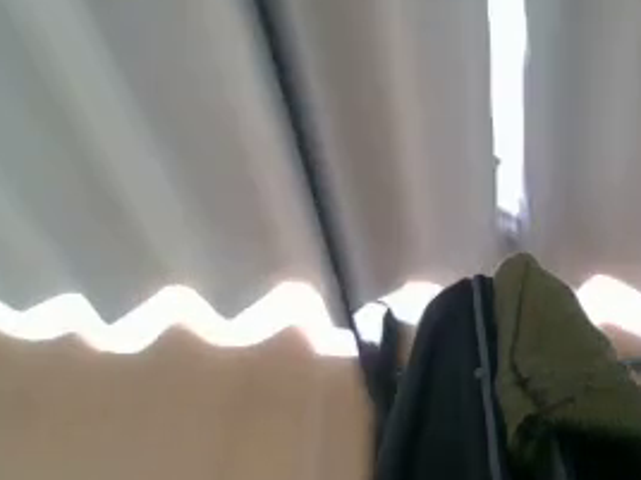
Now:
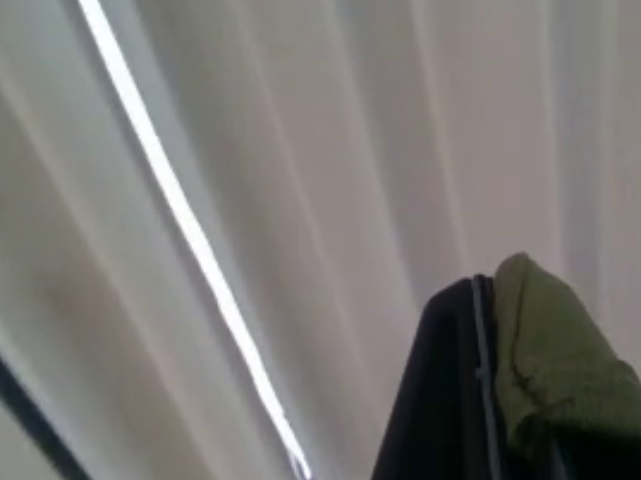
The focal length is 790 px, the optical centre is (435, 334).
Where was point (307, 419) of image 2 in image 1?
[543, 145]
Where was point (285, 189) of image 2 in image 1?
out of view
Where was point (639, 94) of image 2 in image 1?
out of view
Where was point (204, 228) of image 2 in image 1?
out of view
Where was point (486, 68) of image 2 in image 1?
out of view
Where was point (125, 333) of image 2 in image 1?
out of view
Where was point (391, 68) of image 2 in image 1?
out of view
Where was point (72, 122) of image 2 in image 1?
out of view
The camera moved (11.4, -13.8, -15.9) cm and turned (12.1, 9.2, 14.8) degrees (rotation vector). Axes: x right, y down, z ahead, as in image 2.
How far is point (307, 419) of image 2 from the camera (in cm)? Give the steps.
In image 1: (543, 145)
Lens distortion: small
Corrected for the turn = (543, 145) rotated by (-12.1, -9.2, -14.8) degrees = (386, 310)
Shift in y = 310 - 419 = -109 px
Pixels from centre = 310 - 334 = -24 px
Depth = (focal length * move down - pixels from centre * move ahead) / shift = (790 * (-13.8) - (-24) * (-15.9)) / (-109) = (-10902 - 381.6) / (-109) = -11283.6 / (-109) = 103.5 cm
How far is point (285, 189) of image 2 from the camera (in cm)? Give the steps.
In image 1: out of view, so can't triangulate
Depth by eye ~ 84.2 cm
